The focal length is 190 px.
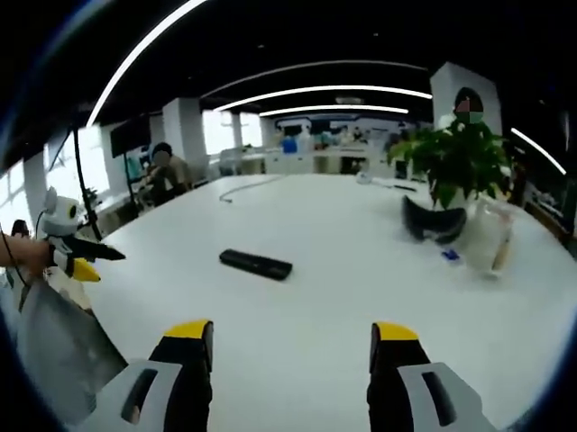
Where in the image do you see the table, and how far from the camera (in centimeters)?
(352,243), 39.5 centimeters

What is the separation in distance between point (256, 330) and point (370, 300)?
0.551ft

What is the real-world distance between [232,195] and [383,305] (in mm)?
753

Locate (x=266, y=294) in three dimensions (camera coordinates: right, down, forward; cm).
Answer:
(-3.6, 9.8, 28.4)

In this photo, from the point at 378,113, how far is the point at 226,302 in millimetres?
6342

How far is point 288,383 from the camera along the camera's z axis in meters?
0.15

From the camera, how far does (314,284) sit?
29.5 centimetres

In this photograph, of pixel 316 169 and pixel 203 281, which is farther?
pixel 316 169

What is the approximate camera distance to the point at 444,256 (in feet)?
1.01

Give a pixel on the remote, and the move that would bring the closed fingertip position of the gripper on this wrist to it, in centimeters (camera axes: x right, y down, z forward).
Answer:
(255,264), offset (-7.1, 0.3, 20.6)

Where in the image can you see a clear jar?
(486,242)

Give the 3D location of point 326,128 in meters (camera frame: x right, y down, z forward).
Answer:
(1.125, -3.107, 5.061)

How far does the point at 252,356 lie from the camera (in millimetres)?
188

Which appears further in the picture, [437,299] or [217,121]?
[217,121]

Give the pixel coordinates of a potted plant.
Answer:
(458,162)

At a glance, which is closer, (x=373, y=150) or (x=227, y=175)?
(x=373, y=150)

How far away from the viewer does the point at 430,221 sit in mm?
372

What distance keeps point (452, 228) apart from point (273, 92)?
5.70 meters

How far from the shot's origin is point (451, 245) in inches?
13.09

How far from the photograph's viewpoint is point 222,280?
1.047 feet

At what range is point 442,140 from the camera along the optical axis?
0.30 metres
